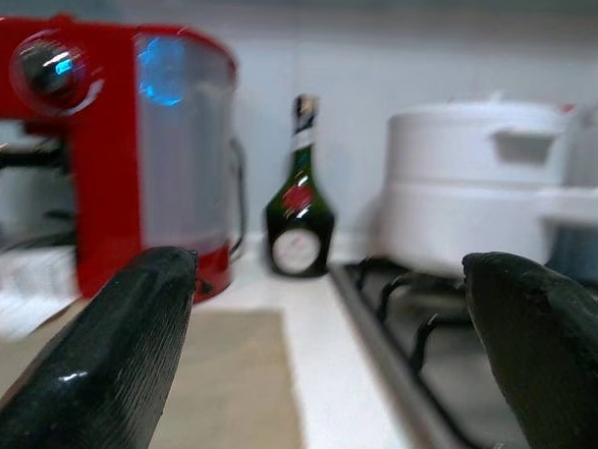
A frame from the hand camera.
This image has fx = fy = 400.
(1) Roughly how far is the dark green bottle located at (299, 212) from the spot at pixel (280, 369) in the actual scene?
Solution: Around 252 millimetres.
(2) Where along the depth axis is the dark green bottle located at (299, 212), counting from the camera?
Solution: Around 512 millimetres.
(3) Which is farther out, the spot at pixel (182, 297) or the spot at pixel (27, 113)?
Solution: The spot at pixel (27, 113).
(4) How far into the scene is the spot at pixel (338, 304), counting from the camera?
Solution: Around 441 millimetres.
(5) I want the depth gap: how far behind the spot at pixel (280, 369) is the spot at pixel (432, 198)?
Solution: Around 115 millimetres.
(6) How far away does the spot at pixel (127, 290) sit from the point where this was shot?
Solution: Around 69 millimetres.
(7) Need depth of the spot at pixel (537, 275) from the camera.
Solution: Around 75 millimetres.
